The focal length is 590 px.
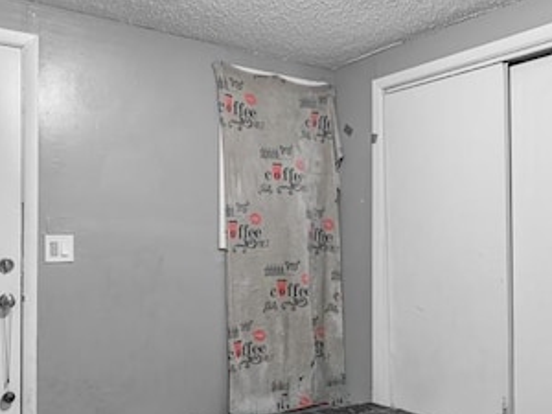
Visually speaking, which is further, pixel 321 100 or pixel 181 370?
pixel 321 100

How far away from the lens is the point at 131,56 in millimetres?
2977

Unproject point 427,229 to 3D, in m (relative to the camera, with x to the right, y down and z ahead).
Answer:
(0.79, 0.12, 3.04)

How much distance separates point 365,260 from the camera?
340 centimetres

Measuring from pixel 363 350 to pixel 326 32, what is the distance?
1780 mm

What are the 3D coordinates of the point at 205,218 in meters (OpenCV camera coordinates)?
(-0.37, 0.06, 3.14)

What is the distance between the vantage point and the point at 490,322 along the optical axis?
2724 millimetres

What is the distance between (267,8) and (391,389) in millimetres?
2090

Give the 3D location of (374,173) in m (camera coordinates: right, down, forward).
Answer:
(0.56, -0.18, 3.35)

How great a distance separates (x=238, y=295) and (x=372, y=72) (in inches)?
58.0

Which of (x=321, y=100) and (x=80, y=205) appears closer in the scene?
(x=80, y=205)

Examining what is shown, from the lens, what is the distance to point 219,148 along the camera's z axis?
3.22 m

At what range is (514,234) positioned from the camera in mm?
2690

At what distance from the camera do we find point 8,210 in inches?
103

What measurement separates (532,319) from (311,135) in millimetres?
1612

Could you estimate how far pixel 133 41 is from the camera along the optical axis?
9.79ft

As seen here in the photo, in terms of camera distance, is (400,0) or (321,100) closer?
(400,0)

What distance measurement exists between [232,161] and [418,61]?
1.11 m

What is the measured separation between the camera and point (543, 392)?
2519mm

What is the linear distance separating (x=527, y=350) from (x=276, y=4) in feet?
6.35

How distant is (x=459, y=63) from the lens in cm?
288
